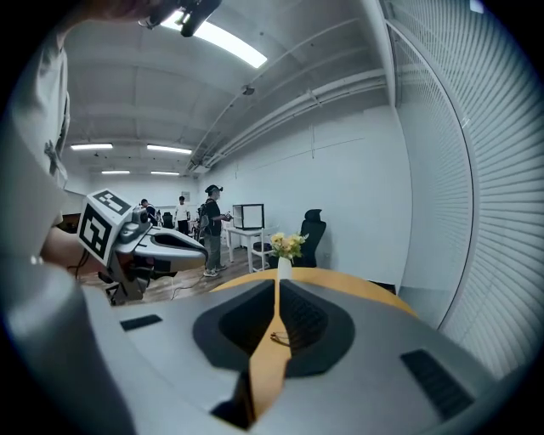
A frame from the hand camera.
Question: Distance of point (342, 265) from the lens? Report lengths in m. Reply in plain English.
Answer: Estimated at 1.86 metres.

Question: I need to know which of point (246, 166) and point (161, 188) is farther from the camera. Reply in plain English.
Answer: It's point (161, 188).

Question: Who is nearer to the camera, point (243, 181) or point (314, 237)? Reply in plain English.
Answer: Point (314, 237) is nearer the lens.

